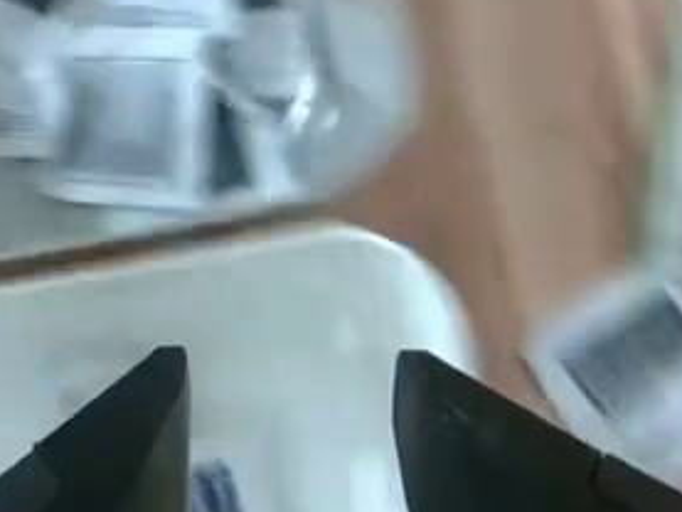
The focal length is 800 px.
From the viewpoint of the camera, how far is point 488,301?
232 millimetres

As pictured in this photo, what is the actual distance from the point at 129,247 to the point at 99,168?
2.4cm

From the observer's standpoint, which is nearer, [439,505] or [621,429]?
[439,505]

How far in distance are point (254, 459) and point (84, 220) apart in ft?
0.27

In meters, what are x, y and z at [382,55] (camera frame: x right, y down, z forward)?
(0.011, -0.059, 0.236)

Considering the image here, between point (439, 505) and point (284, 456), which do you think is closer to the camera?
point (439, 505)

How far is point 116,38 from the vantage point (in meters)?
0.22

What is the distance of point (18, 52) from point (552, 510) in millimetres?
200

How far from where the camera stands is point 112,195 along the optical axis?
222 millimetres

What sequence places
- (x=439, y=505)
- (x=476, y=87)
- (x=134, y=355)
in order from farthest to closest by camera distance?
(x=476, y=87) > (x=134, y=355) > (x=439, y=505)

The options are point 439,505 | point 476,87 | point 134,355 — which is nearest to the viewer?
point 439,505

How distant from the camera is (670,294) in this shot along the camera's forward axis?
235 millimetres

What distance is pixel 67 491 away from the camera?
6.4cm

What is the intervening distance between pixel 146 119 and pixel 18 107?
3.8 centimetres

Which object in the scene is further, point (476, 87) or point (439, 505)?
point (476, 87)

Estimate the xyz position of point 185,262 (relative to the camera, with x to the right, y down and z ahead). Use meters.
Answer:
(-0.029, 0.001, 0.147)

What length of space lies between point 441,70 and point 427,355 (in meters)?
0.15

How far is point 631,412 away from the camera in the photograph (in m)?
0.23

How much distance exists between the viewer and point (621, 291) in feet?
0.77

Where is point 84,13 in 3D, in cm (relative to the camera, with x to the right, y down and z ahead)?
(-7.2, -6.9, 21.8)

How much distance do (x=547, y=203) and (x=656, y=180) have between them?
0.03m

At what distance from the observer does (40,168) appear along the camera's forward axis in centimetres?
22.2

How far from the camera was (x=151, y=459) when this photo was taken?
72 mm
